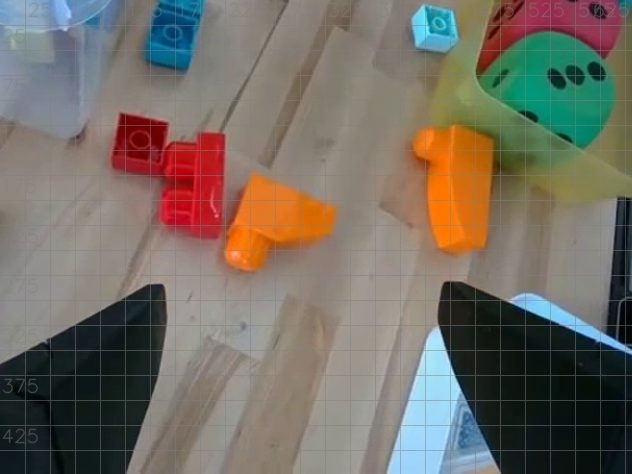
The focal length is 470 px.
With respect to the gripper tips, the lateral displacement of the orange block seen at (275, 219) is 0.4 centimeters left.
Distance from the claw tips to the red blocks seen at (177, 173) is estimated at 20.9 centimeters.
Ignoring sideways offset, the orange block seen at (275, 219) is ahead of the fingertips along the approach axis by 18.5 centimeters.
